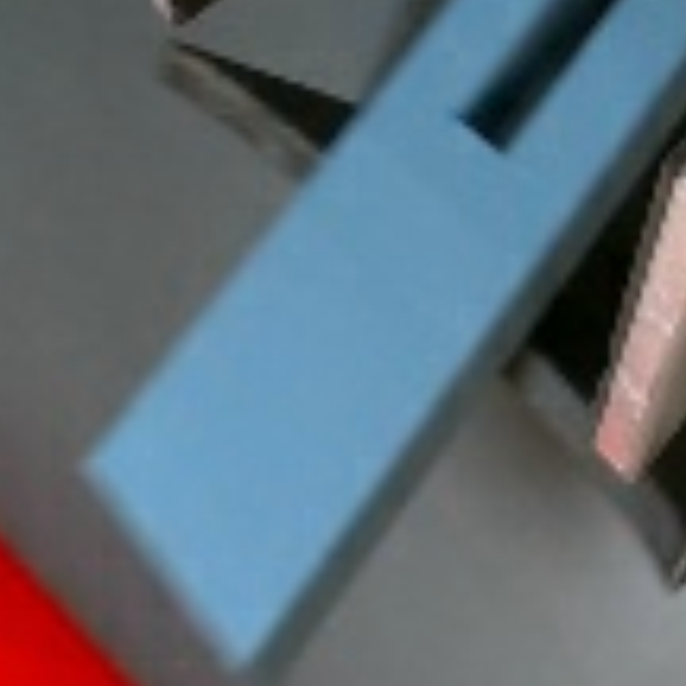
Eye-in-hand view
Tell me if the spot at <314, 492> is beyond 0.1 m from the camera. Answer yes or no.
yes
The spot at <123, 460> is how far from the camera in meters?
about 0.160 m
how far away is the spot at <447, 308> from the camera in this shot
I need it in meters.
about 0.160 m
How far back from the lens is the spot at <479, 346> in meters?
about 0.158 m
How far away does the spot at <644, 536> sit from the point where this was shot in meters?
about 0.149 m
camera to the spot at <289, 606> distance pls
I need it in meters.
about 0.147 m
